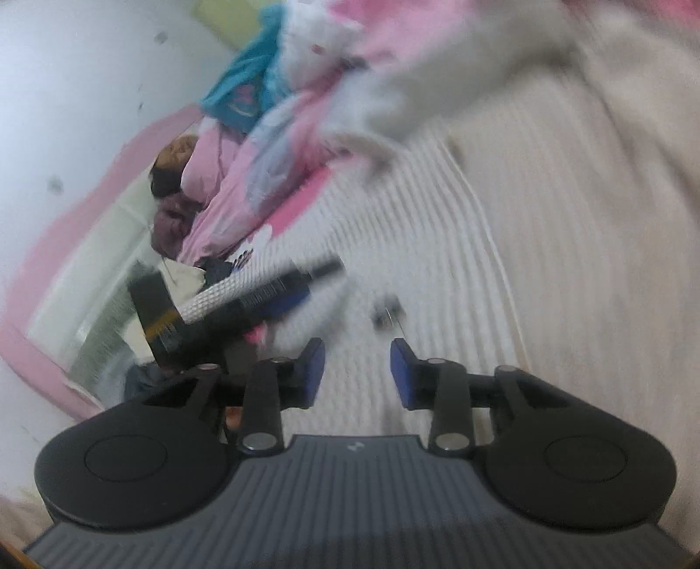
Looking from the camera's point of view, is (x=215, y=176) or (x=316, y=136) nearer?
(x=316, y=136)

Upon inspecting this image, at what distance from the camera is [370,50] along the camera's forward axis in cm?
51.8

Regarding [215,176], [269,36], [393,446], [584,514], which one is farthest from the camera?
[215,176]

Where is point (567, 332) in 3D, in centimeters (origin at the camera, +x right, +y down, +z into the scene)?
(11.9, 2.9, 15.6)

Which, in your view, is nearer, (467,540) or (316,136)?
(467,540)

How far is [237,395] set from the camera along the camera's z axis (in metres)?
0.081

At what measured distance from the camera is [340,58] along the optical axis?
0.555 metres

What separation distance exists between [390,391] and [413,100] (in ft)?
1.088

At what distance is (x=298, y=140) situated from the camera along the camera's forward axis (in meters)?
0.667

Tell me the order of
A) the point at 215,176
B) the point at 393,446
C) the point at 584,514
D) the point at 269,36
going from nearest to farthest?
the point at 584,514 → the point at 393,446 → the point at 269,36 → the point at 215,176

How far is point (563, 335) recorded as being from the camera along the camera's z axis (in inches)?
6.15

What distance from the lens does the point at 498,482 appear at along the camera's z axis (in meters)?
0.045

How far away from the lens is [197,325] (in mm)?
214

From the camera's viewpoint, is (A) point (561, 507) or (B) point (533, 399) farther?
(B) point (533, 399)

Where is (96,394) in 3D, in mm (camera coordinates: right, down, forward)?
(-671, 290, 601)

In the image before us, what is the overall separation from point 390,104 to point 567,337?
33.9cm

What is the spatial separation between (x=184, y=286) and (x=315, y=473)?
2.570ft

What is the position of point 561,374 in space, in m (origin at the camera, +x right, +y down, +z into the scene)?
(0.108, 0.050, 0.144)

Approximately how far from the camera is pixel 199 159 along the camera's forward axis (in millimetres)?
890

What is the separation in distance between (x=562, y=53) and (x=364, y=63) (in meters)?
0.427

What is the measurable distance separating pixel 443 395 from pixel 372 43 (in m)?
0.648

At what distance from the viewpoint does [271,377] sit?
0.276ft

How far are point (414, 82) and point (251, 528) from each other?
0.421m
